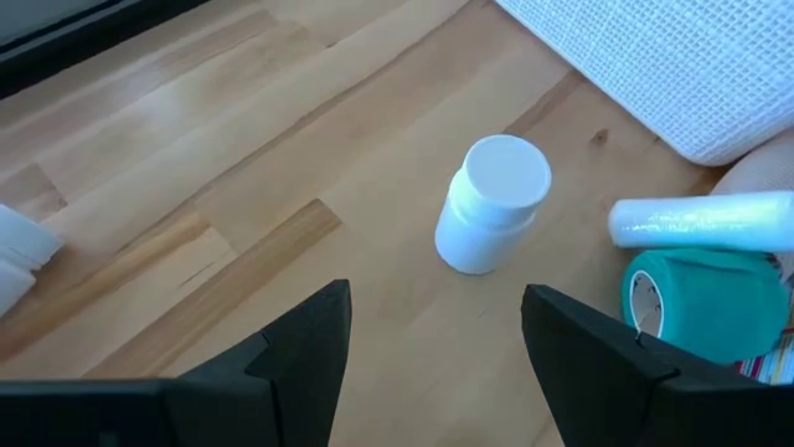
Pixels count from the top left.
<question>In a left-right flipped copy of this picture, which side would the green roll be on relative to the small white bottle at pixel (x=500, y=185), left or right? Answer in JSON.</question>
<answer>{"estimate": "left"}</answer>
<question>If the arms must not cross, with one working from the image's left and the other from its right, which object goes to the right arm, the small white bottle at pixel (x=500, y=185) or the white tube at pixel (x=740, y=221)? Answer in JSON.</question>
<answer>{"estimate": "the white tube"}</answer>
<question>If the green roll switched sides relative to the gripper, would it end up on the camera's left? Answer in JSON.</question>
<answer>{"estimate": "yes"}</answer>
